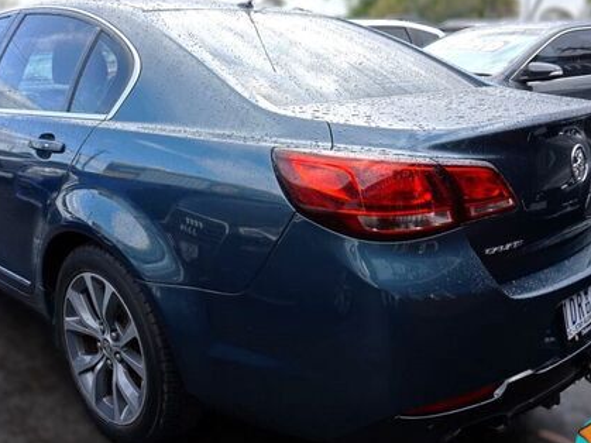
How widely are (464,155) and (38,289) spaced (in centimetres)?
176

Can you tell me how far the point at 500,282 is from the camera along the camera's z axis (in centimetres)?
192

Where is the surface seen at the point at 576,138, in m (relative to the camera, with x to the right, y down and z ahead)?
(0.86, -0.25, 2.18)

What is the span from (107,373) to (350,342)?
1.12 m

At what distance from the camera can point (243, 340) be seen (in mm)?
1967

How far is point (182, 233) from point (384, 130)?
0.65 metres

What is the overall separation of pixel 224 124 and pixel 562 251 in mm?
1083

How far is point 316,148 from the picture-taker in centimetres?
184

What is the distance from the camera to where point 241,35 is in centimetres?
255

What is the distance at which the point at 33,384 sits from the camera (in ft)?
9.43

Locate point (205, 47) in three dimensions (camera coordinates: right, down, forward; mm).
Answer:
(-308, -594, 2333)

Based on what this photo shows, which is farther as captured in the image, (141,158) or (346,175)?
(141,158)

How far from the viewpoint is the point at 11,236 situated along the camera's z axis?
2.80 m

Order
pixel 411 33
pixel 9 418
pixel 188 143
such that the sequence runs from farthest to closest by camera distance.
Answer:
1. pixel 411 33
2. pixel 9 418
3. pixel 188 143

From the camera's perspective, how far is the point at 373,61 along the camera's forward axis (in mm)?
2689

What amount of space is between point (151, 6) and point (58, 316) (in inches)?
49.3

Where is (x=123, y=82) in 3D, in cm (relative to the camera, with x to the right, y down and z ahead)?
(-60, -49, 239)

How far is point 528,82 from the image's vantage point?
5057 mm

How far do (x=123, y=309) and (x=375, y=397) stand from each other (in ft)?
3.14

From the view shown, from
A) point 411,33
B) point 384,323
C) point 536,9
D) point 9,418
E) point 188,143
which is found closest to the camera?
point 384,323

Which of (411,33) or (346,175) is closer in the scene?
(346,175)

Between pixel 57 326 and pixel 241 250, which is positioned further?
pixel 57 326

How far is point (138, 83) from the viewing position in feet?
7.60
